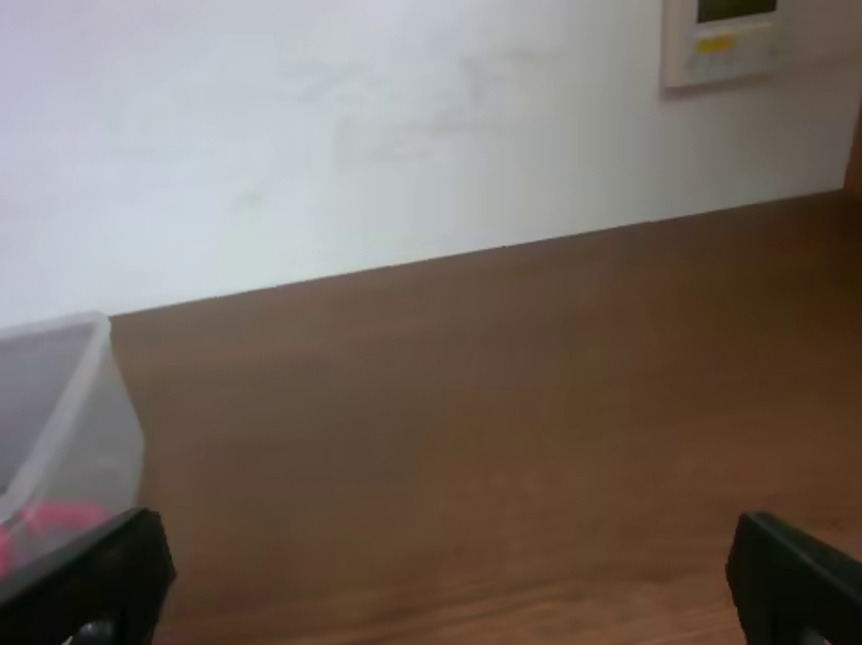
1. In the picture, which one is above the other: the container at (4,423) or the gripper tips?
the container at (4,423)
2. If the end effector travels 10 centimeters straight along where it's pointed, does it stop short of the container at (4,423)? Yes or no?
yes
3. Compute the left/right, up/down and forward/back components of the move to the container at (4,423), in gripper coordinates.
28.8 centimeters left; 14.6 centimeters down; 24.4 centimeters forward
